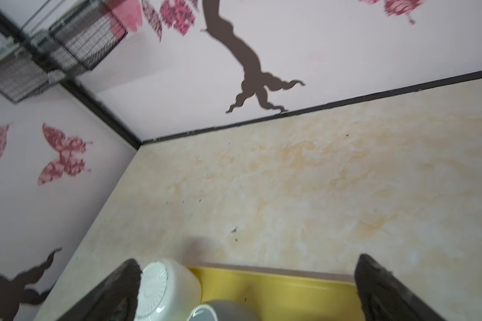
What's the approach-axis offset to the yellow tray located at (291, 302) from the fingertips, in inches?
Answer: 5.2 in.
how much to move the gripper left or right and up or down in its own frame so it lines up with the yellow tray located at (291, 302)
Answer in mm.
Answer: Right 63 mm; down 251 mm.
